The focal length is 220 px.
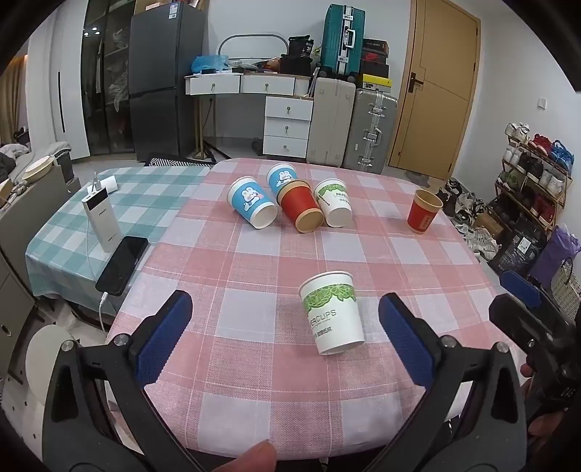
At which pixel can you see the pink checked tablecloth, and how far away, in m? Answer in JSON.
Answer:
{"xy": [254, 254], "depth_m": 0.369}

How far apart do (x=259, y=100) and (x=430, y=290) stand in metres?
2.127

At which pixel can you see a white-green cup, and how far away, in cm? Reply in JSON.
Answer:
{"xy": [333, 208], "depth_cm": 41.7}

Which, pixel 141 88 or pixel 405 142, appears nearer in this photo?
pixel 141 88

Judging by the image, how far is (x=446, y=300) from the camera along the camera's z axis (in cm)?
30.9

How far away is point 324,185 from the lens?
461 mm

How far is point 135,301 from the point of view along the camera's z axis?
262mm

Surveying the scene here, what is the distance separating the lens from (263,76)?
54.04 inches

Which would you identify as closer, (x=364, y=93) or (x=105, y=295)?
(x=105, y=295)

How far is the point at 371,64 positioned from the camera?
1.338 metres

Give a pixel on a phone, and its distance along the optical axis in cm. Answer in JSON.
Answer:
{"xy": [122, 265], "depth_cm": 39.9}

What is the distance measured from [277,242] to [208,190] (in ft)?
0.809

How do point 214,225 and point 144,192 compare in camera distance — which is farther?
point 144,192

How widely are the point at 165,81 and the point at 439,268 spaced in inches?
80.41

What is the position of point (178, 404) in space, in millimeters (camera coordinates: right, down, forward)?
(-117, 194, 167)

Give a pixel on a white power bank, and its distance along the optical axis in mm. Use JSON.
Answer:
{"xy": [100, 222], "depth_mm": 394}

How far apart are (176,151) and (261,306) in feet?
6.193

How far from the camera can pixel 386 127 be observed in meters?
1.507

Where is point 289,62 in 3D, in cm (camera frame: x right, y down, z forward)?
(3.7, -124.7, 134.1)

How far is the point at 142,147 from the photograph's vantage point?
1684 mm

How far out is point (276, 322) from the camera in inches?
10.82

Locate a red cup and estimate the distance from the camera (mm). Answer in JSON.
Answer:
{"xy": [422, 211], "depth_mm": 425}

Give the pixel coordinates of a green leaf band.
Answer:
[330, 295]
